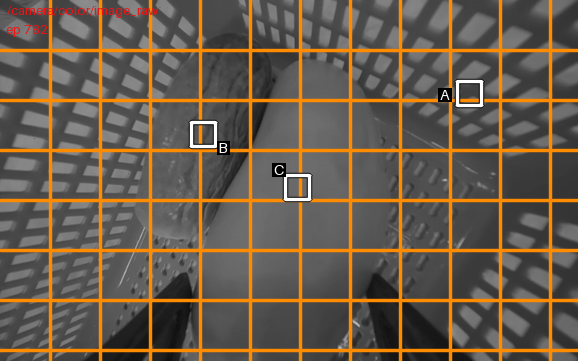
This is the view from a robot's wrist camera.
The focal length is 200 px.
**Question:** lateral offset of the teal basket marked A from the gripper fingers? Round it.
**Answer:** right by 3in

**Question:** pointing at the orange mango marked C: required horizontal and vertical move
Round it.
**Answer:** right by 0in, then up by 2in

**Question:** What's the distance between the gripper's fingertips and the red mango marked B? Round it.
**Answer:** about 3in

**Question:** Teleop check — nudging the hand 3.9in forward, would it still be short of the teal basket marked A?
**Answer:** no

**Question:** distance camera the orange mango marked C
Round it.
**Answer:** about 3in

